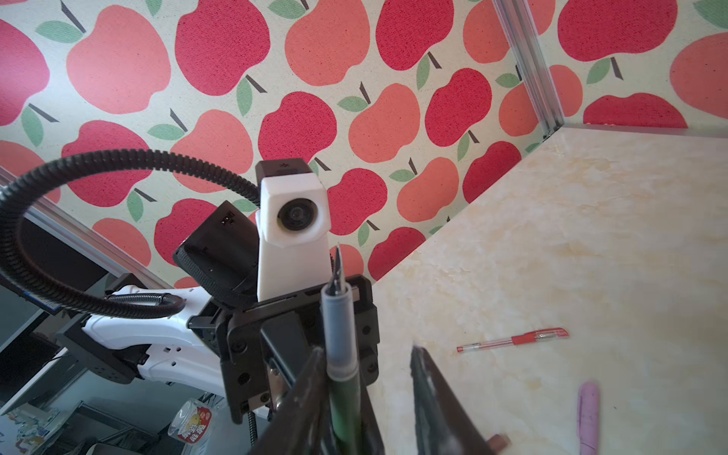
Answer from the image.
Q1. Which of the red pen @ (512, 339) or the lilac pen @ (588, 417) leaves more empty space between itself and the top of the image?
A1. The lilac pen

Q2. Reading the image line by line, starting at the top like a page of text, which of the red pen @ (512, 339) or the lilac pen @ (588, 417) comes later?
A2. The lilac pen

